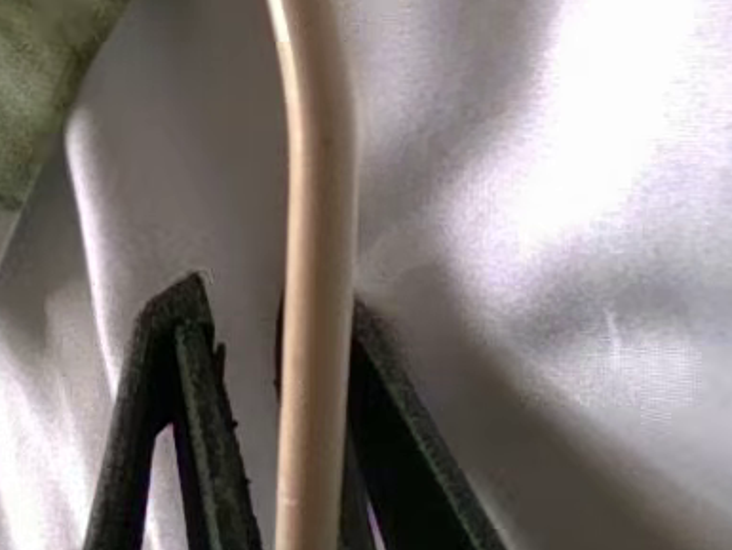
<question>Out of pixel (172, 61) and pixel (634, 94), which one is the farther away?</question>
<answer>pixel (172, 61)</answer>
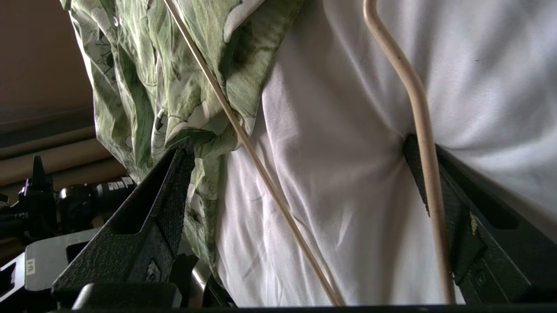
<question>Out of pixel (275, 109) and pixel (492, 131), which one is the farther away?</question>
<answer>pixel (275, 109)</answer>
